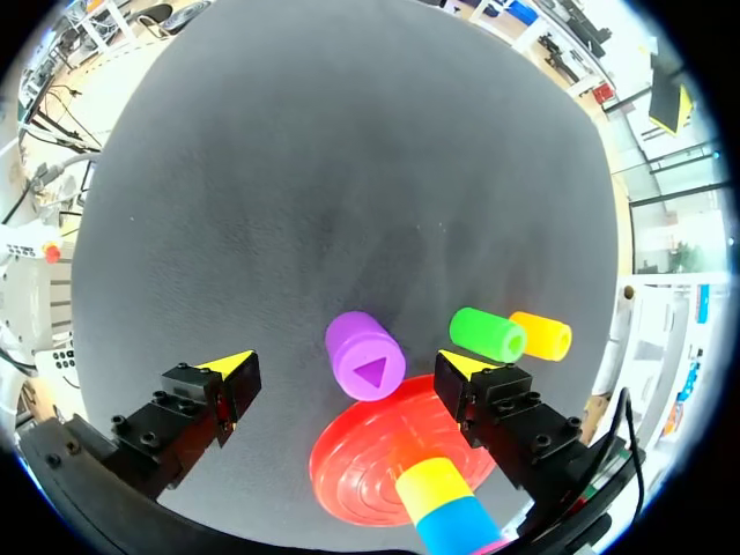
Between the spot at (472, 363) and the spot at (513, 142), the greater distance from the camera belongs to the spot at (513, 142).
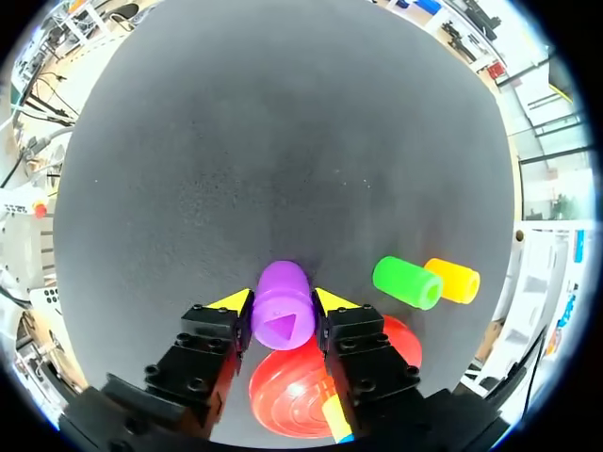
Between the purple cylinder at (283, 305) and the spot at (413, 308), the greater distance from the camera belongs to the spot at (413, 308).
